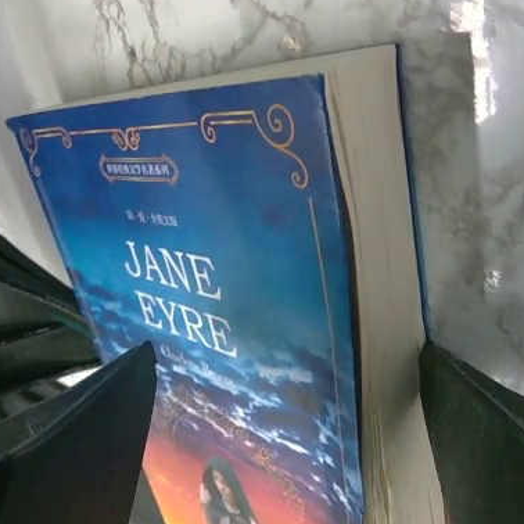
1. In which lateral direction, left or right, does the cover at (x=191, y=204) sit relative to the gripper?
Compared with the jaws, the cover at (x=191, y=204) is off to the left.
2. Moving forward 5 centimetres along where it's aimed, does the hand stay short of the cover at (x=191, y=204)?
No
